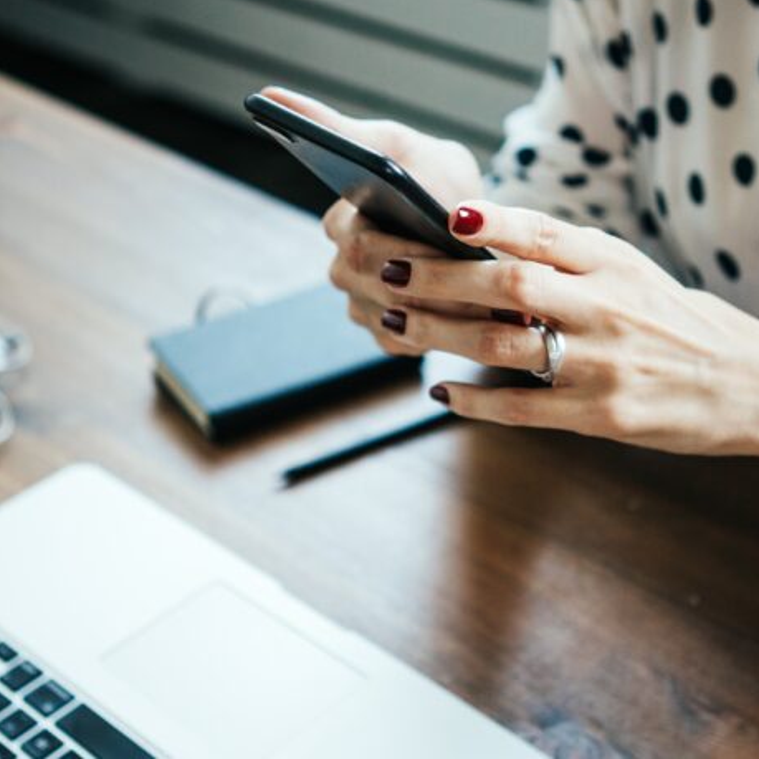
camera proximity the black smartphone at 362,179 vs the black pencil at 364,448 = black smartphone
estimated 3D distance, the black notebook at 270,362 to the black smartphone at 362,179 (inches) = 7.3
